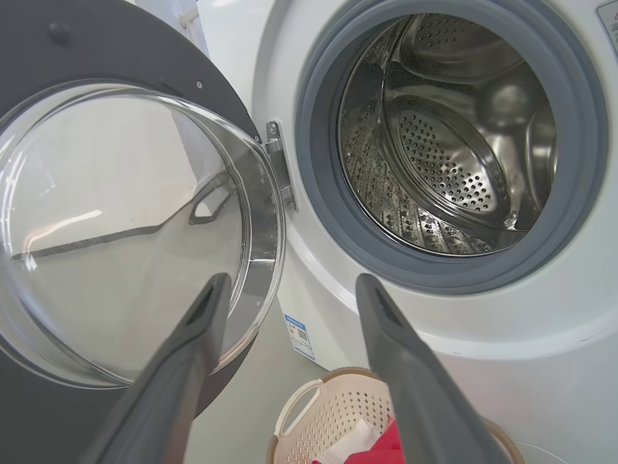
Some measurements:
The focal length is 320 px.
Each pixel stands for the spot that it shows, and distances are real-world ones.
point-to-point distance pixel (234, 112)–pixel (533, 258) = 35.0 centimetres
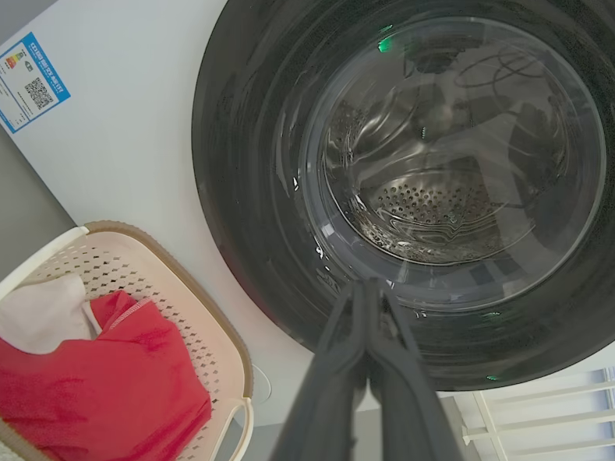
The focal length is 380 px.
point-to-point distance pixel (232, 22)–the door seen at (459, 160) = 23.2 centimetres
